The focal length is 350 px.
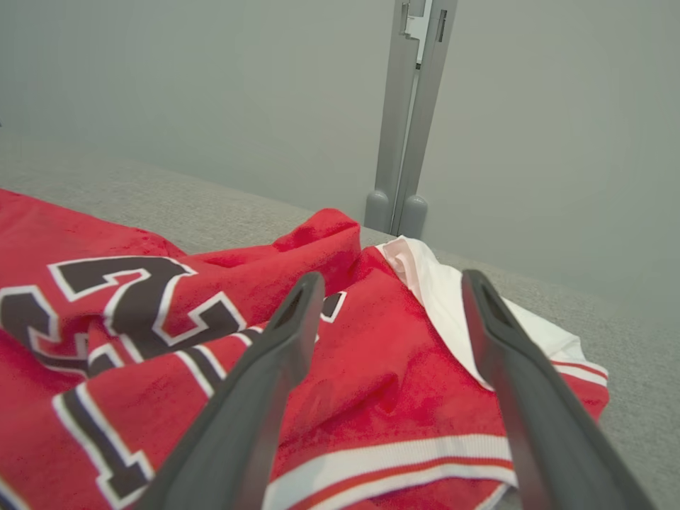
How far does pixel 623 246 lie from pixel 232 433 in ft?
1.95

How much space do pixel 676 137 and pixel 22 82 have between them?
3.598 feet

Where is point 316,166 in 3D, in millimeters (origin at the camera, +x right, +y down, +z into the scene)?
(-37, -146, 581)

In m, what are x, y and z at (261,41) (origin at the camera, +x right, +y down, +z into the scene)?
(-0.109, -0.300, 0.499)

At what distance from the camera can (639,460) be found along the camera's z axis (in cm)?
16.3

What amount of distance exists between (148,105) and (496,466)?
2.369 ft

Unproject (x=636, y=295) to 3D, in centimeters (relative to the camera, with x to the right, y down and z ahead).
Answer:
(46.7, 6.5, 49.8)

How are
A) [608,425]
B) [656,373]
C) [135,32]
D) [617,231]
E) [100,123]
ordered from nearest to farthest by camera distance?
[608,425]
[656,373]
[617,231]
[135,32]
[100,123]

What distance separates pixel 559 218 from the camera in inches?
18.91

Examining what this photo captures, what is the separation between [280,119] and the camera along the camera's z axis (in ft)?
1.83

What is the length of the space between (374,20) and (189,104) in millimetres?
339

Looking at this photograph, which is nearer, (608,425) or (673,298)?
(608,425)

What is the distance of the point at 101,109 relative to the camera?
2.221ft

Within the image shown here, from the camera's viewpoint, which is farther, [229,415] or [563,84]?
[563,84]

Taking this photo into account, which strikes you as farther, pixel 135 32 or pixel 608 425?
pixel 135 32

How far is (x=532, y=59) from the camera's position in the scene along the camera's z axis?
0.39 metres

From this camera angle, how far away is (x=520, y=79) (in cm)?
40.7

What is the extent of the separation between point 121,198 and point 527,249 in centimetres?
53.4

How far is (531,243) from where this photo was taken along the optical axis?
0.52 m

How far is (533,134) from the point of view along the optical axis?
43.6cm

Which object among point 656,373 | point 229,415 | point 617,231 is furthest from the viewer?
point 617,231

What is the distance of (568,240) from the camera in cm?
49.3

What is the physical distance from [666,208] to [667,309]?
0.18 metres
